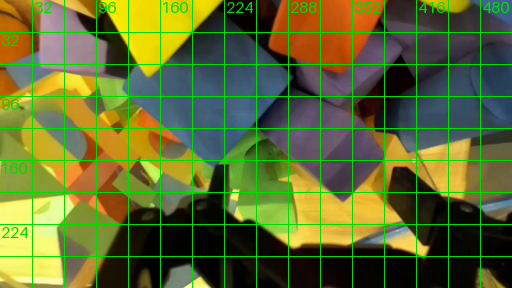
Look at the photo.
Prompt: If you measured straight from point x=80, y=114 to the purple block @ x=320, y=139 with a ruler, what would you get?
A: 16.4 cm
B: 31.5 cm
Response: A

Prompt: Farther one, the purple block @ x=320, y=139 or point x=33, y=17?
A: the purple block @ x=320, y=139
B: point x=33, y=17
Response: B

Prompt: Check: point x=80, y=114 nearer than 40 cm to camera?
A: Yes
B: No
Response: A

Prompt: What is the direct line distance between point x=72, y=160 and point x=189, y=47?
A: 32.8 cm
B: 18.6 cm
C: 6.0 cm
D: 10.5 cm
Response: D

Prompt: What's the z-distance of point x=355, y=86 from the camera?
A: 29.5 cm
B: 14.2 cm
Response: B

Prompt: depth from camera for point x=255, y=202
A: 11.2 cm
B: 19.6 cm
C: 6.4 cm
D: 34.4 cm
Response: B

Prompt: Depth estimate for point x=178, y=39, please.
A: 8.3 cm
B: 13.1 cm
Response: B

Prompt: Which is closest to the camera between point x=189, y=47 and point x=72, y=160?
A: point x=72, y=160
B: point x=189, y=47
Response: B

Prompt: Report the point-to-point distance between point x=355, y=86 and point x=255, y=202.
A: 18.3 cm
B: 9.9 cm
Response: B

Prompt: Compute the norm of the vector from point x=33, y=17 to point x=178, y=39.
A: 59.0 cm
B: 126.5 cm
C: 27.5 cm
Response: C

